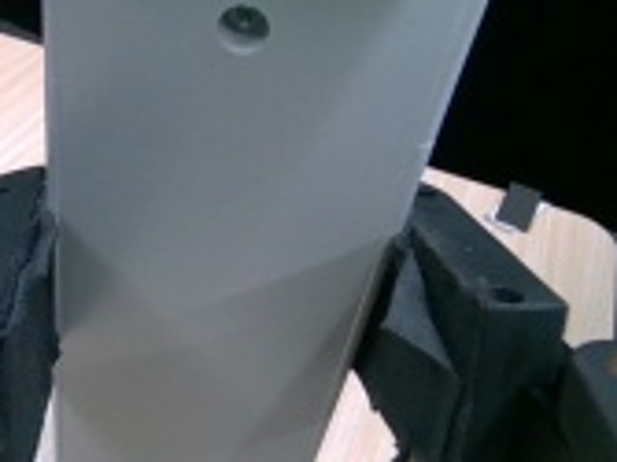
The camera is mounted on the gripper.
<question>Which is farther out, the spot at pixel 541,131 or the white stand at 241,234? Tell me briefly.</question>
<answer>The spot at pixel 541,131, by depth.</answer>
<question>which is deeper the spot at pixel 315,367 or the spot at pixel 330,46
Tell me briefly.</question>
<answer>It's the spot at pixel 315,367.</answer>
<question>Depth to the spot at pixel 79,304, please. Tell me briefly.</question>
<answer>Around 9.7cm.</answer>
<question>What's the camera's distance to the spot at pixel 97,171? Tell me briefly.</question>
<answer>I'd say 8.4cm.</answer>
<question>Quick one: depth of the spot at pixel 482,382? Tell me briefly.</question>
<answer>I'd say 8.1cm.</answer>
<question>The spot at pixel 415,138: more than 10cm from the lens or not? Yes or no?</question>
<answer>No.</answer>
<question>So how far is the white stand at 241,234 from the spot at pixel 315,367? Tell me briefly.</question>
<answer>Just about 2.4cm.</answer>
